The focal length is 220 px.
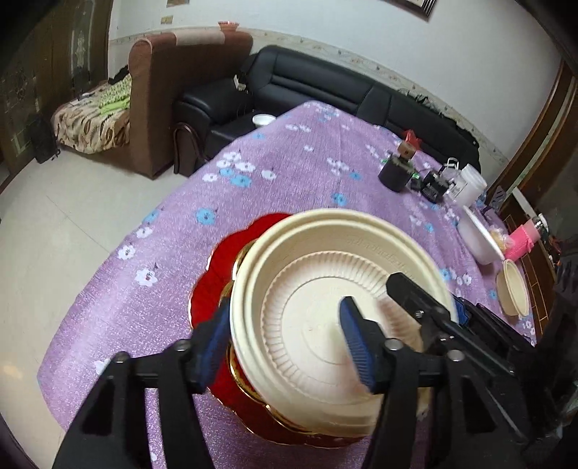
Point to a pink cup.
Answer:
(523, 242)

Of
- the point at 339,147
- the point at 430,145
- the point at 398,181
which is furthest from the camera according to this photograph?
the point at 430,145

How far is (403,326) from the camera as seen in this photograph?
13.8 centimetres

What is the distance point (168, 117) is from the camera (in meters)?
0.981

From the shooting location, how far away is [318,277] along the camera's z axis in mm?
154

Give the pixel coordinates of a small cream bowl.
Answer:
[513,292]

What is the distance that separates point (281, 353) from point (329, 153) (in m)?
0.364

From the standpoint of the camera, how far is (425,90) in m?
1.079

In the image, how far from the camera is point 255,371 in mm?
85

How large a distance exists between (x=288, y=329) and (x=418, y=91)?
5.826ft

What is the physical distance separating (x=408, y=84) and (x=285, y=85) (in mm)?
886

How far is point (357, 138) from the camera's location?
48.7cm

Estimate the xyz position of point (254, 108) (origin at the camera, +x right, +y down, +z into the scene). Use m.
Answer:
(-0.220, -0.880, 1.251)

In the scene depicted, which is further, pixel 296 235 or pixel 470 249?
pixel 470 249

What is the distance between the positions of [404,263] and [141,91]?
4.129 ft

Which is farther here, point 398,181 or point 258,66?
point 258,66

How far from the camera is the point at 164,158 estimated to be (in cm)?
117.2

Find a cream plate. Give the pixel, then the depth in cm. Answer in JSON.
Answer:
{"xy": [325, 307], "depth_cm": 14.6}

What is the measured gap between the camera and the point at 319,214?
0.145 metres

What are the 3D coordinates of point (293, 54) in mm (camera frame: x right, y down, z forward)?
(38, -1259, 1087)
